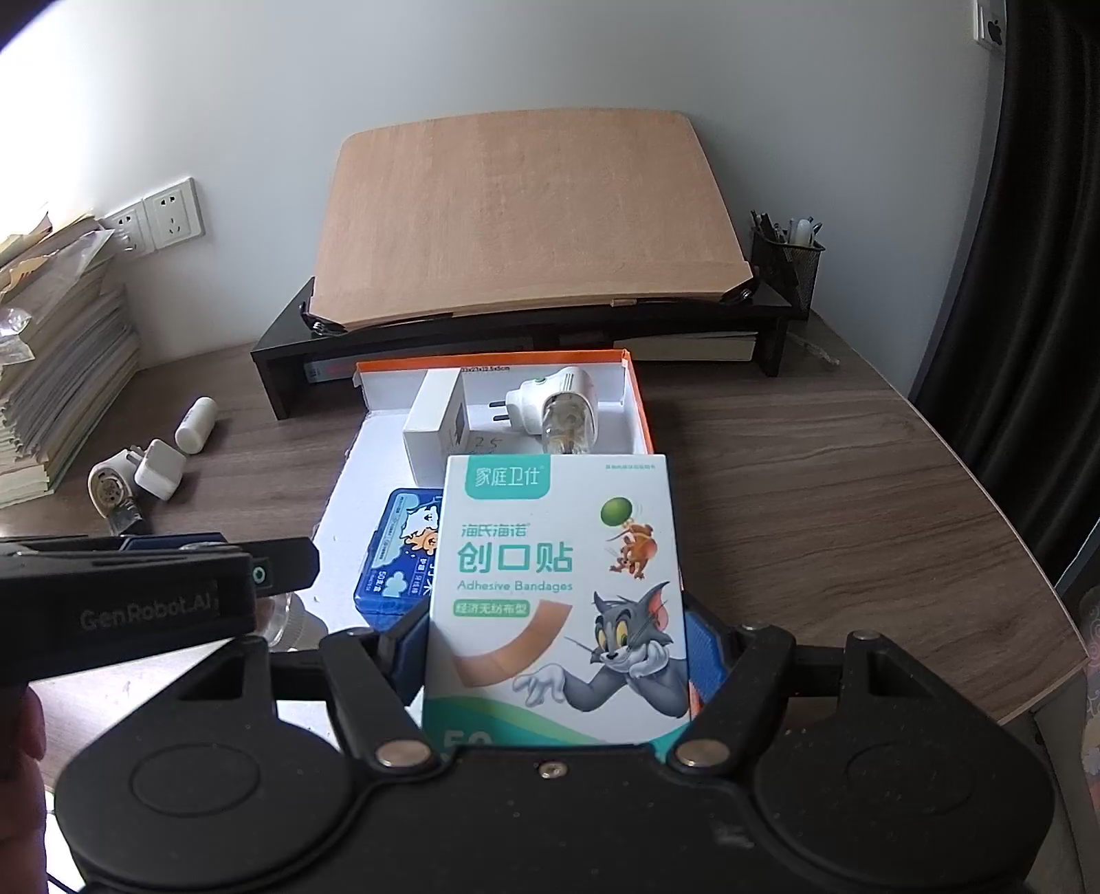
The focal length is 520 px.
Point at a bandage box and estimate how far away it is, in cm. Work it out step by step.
Location: (555, 641)
Endpoints: (431, 600), (681, 604)
Span in the image = sqrt((681 - 431)^2 + (604 - 600)^2) = 250 px
True span ≈ 6.3 cm
Distance from the camera = focal length * true span / span in the image = 520 * 6.3 / 250 = 13.1 cm
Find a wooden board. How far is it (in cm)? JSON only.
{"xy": [555, 206], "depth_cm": 42.8}
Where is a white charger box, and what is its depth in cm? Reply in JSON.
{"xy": [437, 426], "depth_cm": 31.9}
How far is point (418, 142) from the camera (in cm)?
44.8
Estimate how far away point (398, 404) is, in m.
0.43
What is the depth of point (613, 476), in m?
0.14
